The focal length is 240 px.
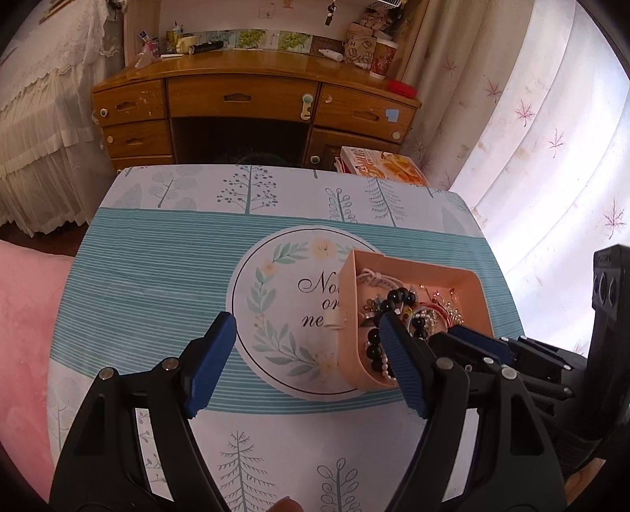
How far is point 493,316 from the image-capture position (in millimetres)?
268

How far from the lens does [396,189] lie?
0.39m

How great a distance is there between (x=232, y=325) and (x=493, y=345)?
0.566 feet

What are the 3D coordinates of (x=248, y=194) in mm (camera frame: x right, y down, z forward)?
(-83, -73, 321)

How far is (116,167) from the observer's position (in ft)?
2.42

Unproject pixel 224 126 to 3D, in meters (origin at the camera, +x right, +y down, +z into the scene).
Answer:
(-0.300, -0.429, 0.745)

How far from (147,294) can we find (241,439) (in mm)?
172

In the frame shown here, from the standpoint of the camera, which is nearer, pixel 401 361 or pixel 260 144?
pixel 401 361

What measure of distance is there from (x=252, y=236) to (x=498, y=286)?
1.269 feet

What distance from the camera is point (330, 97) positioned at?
63.8 centimetres

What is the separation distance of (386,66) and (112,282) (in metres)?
1.01

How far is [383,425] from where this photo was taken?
176 millimetres

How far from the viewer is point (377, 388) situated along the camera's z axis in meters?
0.18

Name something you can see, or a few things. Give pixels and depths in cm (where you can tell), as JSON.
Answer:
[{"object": "box", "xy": [386, 166], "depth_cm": 62.4}, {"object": "pink cushion", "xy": [23, 315]}, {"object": "wooden desk", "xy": [244, 98], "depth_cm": 62.6}, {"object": "round printed emblem", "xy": [275, 299], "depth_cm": 23.9}, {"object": "tray", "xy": [433, 268], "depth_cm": 24.8}]

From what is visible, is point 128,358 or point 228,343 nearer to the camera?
point 228,343

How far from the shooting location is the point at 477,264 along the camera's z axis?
0.33 meters

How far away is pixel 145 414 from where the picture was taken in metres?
0.14

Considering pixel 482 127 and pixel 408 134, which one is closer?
pixel 482 127
